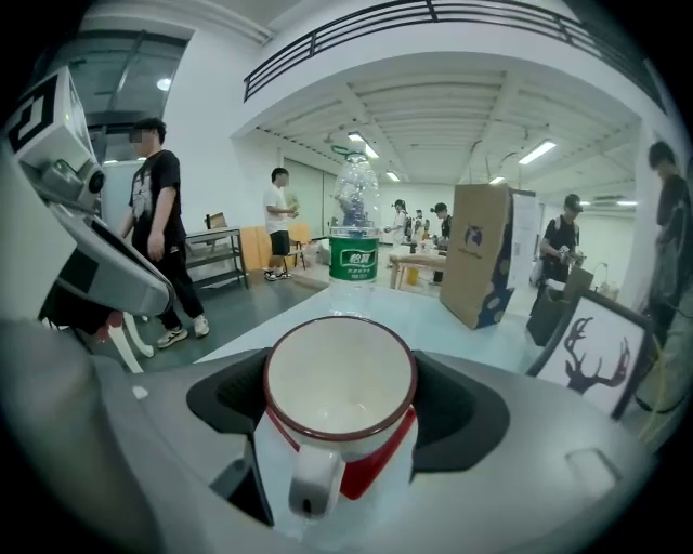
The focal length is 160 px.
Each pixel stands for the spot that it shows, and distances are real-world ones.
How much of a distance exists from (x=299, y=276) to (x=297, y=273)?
0.482 metres

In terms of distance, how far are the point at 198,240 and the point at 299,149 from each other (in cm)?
327.7

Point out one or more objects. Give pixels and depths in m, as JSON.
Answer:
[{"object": "cup", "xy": [340, 379], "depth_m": 0.067}]

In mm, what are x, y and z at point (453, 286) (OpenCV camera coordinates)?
(240, 30, 324)

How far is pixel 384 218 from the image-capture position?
16.673 feet

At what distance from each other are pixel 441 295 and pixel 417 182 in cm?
566.0

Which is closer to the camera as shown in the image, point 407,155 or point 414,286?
point 414,286

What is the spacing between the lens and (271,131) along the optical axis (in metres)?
2.477

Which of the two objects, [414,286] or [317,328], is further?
[414,286]

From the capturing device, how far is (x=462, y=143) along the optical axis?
7.365 ft

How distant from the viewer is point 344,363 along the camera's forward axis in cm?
7.4

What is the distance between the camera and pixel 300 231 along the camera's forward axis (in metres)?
3.680

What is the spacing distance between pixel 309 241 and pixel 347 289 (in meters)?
3.837

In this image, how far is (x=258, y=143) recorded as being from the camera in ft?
8.014

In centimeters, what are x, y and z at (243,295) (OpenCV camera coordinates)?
(-125.2, 28.7, 182.6)

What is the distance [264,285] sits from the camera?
2201 millimetres

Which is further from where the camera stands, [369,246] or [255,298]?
[255,298]

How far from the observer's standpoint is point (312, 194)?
13.708ft
